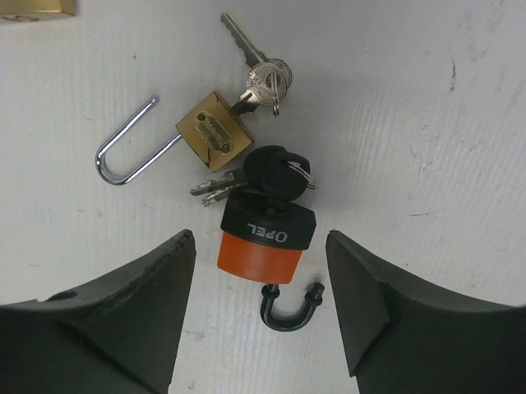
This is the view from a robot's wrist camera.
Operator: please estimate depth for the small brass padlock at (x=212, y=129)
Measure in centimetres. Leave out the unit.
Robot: 15
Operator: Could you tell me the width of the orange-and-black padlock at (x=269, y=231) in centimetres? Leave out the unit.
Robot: 4
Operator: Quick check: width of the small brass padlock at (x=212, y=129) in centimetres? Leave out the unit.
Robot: 3
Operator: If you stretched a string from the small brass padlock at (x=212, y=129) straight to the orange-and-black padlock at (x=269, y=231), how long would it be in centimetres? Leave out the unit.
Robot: 6
